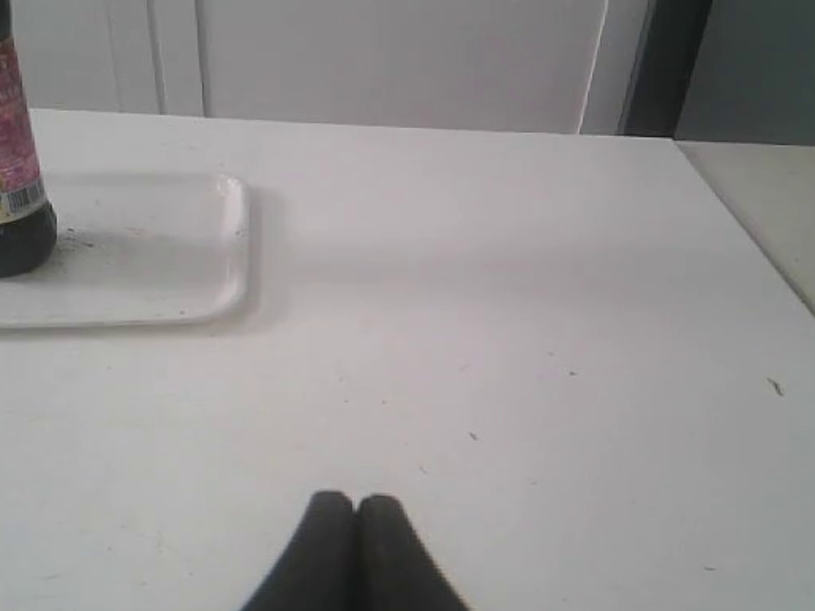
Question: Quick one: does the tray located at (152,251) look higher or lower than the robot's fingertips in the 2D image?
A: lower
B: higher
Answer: B

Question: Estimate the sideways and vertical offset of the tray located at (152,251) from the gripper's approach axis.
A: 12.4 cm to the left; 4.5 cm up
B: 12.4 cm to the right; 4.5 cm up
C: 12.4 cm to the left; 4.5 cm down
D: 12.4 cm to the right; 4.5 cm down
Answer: C

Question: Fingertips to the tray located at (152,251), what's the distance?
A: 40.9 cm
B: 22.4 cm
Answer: A

